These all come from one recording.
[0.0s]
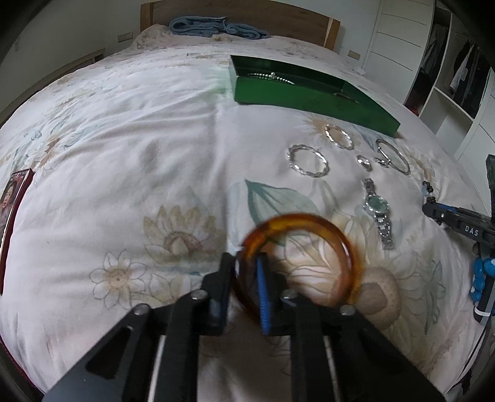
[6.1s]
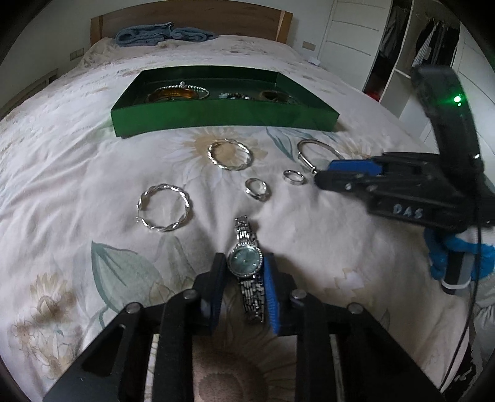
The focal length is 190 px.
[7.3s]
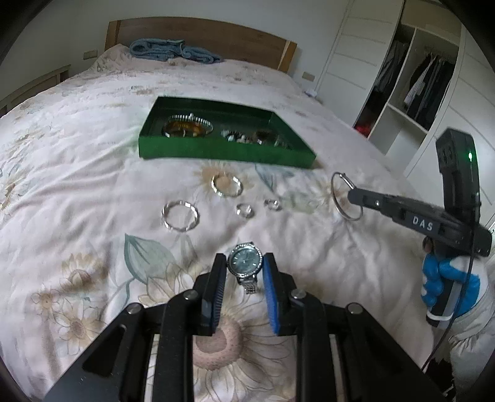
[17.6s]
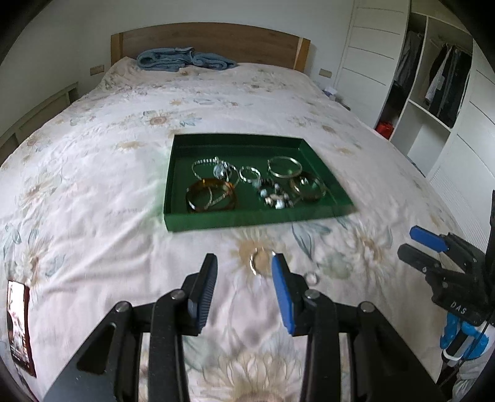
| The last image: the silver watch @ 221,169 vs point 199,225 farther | The silver watch @ 221,169 |
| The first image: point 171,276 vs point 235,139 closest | Point 171,276 |
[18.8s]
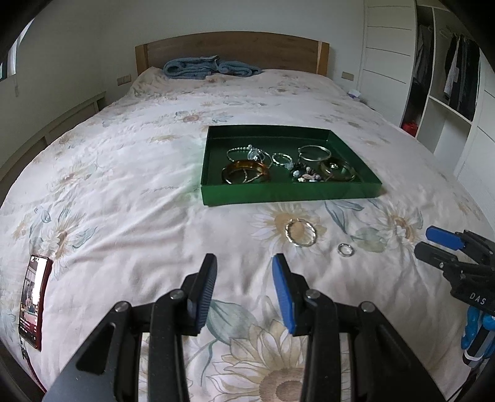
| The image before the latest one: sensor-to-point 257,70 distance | 115.6 cm |
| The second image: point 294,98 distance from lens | 32.2 cm |
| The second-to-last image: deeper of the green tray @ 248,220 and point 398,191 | Point 398,191 |
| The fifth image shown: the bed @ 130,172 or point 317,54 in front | The bed @ 130,172 |
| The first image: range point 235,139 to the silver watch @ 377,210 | 14.1 cm |
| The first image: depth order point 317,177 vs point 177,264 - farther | Point 317,177 |
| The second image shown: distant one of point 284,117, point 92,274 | Point 284,117 |
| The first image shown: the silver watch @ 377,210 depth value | 13.5 cm |
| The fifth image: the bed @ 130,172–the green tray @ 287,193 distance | 29.2 cm |
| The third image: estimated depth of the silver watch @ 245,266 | 11.0 cm |
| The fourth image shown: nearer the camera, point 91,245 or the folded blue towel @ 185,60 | Point 91,245 |
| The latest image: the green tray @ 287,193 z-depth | 26.1 cm |
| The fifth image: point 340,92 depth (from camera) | 111.7 cm |
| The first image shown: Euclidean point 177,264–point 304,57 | 124.1 cm |
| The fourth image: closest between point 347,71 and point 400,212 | Point 400,212 |
